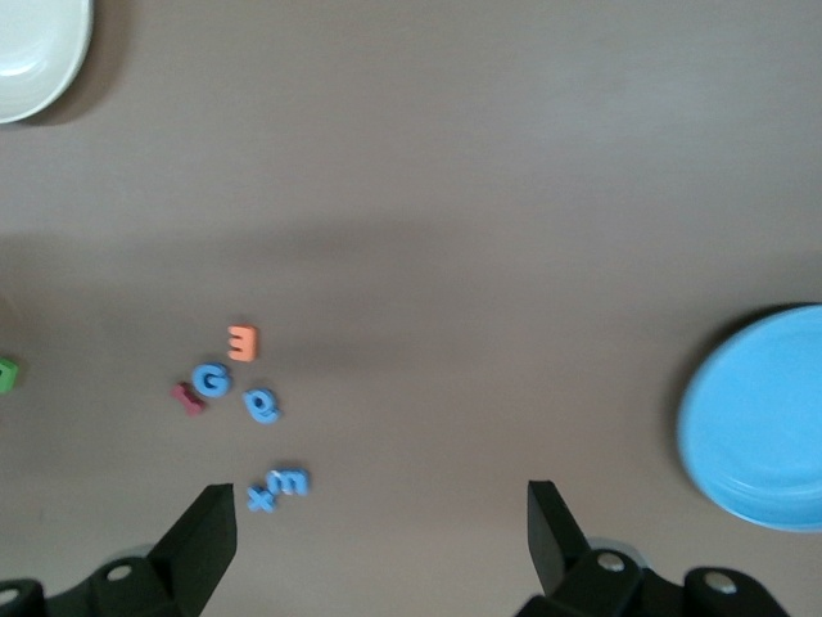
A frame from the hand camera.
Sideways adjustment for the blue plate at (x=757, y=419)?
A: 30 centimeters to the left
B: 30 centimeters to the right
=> B
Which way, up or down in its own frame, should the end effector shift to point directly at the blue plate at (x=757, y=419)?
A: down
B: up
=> A
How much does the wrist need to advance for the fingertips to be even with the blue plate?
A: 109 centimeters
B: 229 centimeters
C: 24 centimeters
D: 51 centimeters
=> C
